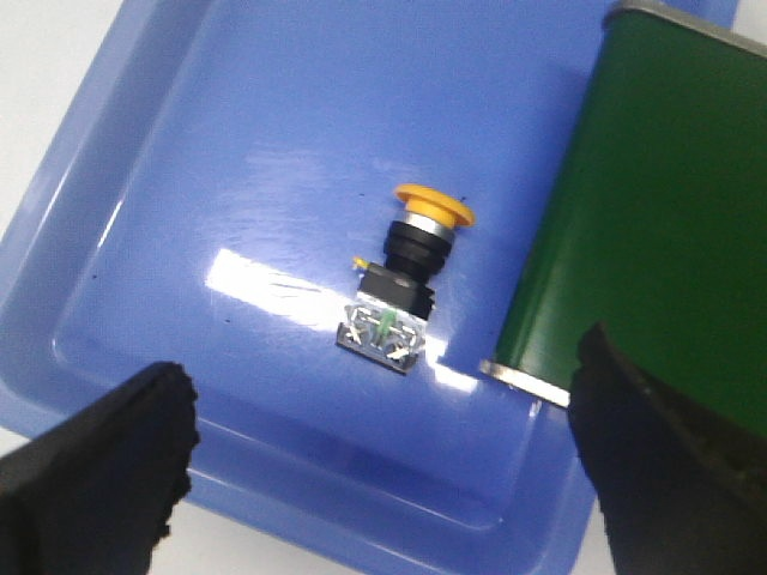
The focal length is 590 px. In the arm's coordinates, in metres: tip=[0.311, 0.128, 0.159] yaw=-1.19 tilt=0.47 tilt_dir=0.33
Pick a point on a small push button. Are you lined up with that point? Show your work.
Small push button: pixel (398, 279)
Spot straight below the gripper: (363, 373)
Gap right in the picture ≈ 0.013 m
Gap up in the picture ≈ 0.041 m
Picture right, in the arm's axes = (cos(yaw), sin(yaw)) = (cos(-1.19), sin(-1.19)) = (0.372, -0.928)
Picture up, in the arm's axes = (-sin(yaw), cos(yaw)) = (0.928, 0.372)
Move = gap right × picture right + gap up × picture up = 0.013 × (0.372, -0.928) + 0.041 × (0.928, 0.372) = (0.043, 0.003) m
New position = tip + move = (0.311, 0.128) + (0.043, 0.003) = (0.354, 0.131) m
Distance to move = √(0.043² + 0.003²) = 0.043 m
Lined up (within 0.02 m)? 0.043 ≥ 0.02, so no
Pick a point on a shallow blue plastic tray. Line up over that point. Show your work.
Shallow blue plastic tray: pixel (181, 180)
Spot straight below the gripper: (363, 373)
Gap right in the picture ≈ -0.088 m
Gap up in the picture ≈ 0.087 m
Picture right, in the arm's axes = (cos(yaw), sin(yaw)) = (cos(-1.19), sin(-1.19)) = (0.372, -0.928)
Picture up, in the arm's axes = (-sin(yaw), cos(yaw)) = (0.928, 0.372)
Move = gap right × picture right + gap up × picture up = -0.088 × (0.372, -0.928) + 0.087 × (0.928, 0.372) = (0.048, 0.114) m
New position = tip + move = (0.311, 0.128) + (0.048, 0.114) = (0.359, 0.242) m
Distance to move = √(0.048² + 0.114²) = 0.124 m
Lined up before moving (within 0.02 m)? 0.124 ≥ 0.02, so no
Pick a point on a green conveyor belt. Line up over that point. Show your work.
Green conveyor belt: pixel (647, 229)
Spot straight below the gripper: (363, 373)
Gap right in the picture ≈ 0.097 m
Gap up in the picture ≈ 0.058 m
Picture right, in the arm's axes = (cos(yaw), sin(yaw)) = (cos(-1.19), sin(-1.19)) = (0.372, -0.928)
Picture up, in the arm's axes = (-sin(yaw), cos(yaw)) = (0.928, 0.372)
Move = gap right × picture right + gap up × picture up = 0.097 × (0.372, -0.928) + 0.058 × (0.928, 0.372) = (0.090, -0.068) m
New position = tip + move = (0.311, 0.128) + (0.090, -0.068) = (0.401, 0.060) m
Distance to move = √(0.090² + (-0.068)²) = 0.113 m
Lined up before moving (within 0.02 m)? 0.113 ≥ 0.02, so no
